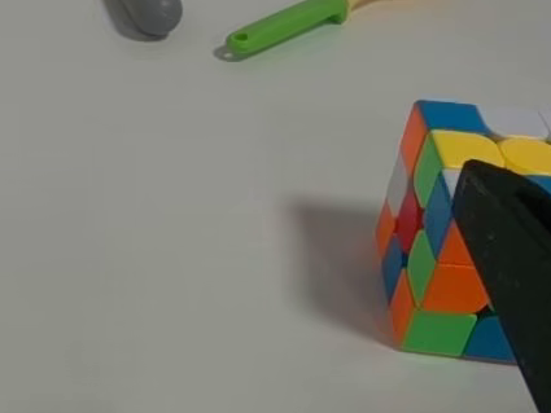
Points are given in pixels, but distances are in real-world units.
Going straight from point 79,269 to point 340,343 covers 4 in.
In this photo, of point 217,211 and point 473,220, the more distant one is point 217,211.
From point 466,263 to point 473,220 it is 6 in.
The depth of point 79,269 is 11 in.
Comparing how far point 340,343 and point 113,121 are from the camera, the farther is point 113,121.
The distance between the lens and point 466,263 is 10 in.
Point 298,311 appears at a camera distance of 12 in.
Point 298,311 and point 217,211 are 2 in apart.
